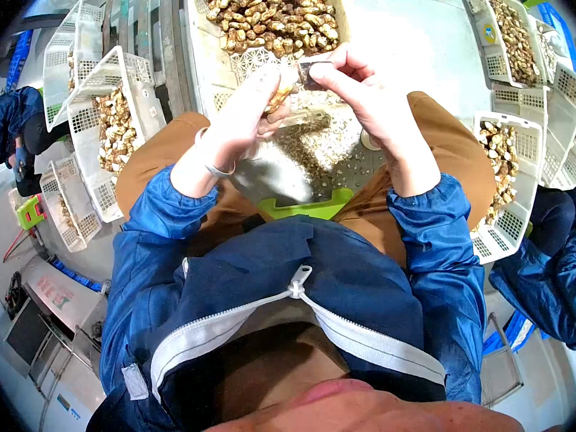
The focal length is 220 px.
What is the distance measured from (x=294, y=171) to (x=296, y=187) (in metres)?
0.064

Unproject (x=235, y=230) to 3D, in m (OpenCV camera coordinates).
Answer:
(-0.091, 0.025, 0.379)

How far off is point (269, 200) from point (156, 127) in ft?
1.622

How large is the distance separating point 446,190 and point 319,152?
0.587 meters

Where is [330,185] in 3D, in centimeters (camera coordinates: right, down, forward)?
(15.6, -11.4, 80.6)

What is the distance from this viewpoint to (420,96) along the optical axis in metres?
0.414

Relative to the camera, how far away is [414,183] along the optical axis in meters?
0.210

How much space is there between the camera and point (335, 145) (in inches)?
28.65

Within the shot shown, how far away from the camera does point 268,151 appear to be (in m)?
0.776

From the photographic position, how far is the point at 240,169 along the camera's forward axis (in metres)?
0.826

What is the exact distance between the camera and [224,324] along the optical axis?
93 mm

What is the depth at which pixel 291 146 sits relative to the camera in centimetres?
75.1

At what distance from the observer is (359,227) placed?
0.393m

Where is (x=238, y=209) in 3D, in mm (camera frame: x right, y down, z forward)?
(-104, -15, 460)

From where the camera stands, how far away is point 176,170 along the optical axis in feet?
0.806
